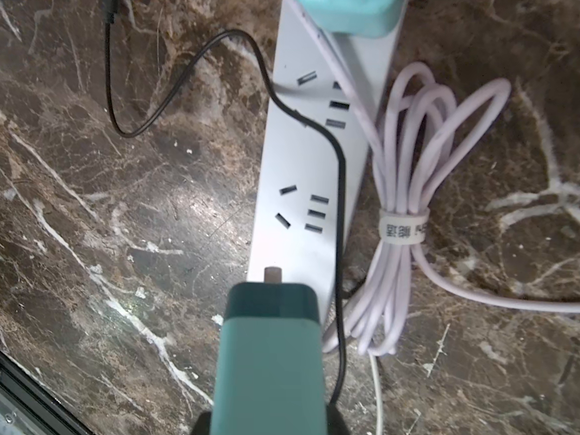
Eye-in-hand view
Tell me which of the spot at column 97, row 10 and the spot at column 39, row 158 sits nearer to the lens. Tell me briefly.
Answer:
The spot at column 97, row 10, it seems.
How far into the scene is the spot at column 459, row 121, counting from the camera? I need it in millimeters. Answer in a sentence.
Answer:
I'd say 128 mm.
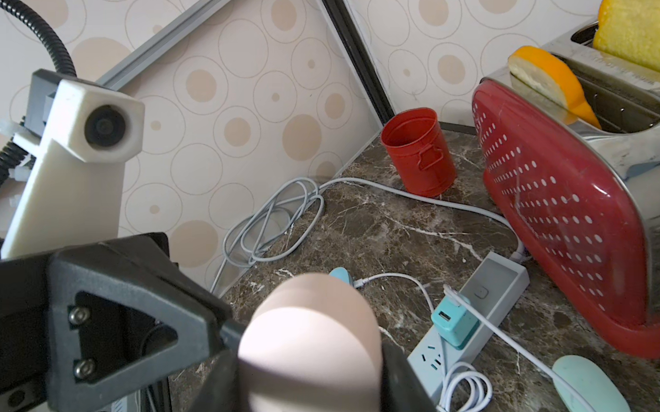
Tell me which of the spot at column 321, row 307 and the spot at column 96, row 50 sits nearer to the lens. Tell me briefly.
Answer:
The spot at column 321, row 307, it seems.
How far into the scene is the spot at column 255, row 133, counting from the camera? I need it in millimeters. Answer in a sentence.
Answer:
I'd say 685 mm.
